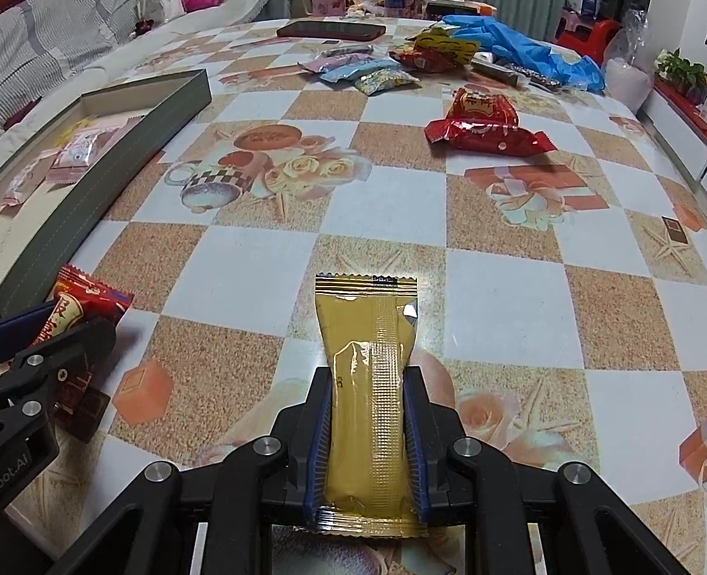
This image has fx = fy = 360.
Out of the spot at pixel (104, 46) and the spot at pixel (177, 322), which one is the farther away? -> The spot at pixel (104, 46), it's more distant.
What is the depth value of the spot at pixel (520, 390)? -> Roughly 12.9 cm from the viewpoint.
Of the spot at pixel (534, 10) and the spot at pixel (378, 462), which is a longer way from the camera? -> Looks like the spot at pixel (534, 10).
